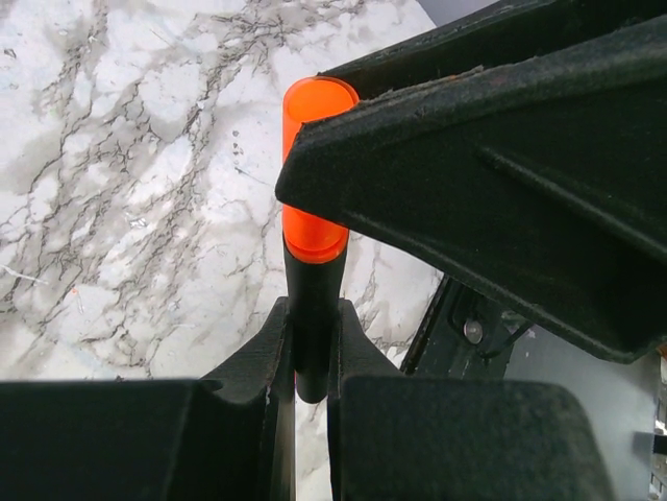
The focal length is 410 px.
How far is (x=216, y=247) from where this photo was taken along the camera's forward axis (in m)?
0.342

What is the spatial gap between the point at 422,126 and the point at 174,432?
0.056 metres

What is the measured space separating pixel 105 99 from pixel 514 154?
341 mm

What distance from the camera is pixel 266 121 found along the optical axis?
393 millimetres

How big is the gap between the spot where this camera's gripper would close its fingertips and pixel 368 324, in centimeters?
27.0

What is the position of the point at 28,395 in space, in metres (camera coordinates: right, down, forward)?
(-0.025, 0.011, 0.033)

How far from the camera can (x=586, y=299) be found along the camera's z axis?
0.086m

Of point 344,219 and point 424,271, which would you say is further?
point 424,271

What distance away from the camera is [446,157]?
71 mm

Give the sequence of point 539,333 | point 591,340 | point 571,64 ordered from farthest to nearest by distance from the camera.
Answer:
1. point 539,333
2. point 591,340
3. point 571,64

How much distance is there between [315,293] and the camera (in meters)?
0.110

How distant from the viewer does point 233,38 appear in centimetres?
39.2

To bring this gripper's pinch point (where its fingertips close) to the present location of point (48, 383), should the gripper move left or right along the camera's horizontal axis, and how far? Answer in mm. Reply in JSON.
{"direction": "left", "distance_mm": 17}

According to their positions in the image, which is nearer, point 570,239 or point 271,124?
point 570,239

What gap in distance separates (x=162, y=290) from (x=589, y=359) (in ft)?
2.022

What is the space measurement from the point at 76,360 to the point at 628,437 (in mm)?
764

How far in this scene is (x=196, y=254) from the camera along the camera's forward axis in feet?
1.090

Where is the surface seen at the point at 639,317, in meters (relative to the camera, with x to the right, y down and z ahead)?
(0.061, 0.013, 0.082)

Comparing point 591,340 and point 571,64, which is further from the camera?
point 591,340

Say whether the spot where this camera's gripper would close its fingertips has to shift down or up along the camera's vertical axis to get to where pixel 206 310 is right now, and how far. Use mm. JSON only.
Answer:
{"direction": "down", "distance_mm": 25}

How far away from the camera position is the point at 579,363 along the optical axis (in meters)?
0.601

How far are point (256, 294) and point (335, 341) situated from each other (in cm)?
26.1

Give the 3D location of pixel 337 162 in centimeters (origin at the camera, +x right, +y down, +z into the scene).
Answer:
(0.0, -1.6, 7.2)

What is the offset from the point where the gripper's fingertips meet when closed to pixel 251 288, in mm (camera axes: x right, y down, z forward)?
(-67, 9, 203)

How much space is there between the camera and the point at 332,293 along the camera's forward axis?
113mm

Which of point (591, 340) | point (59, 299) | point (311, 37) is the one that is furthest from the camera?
point (311, 37)

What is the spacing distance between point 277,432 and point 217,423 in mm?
23
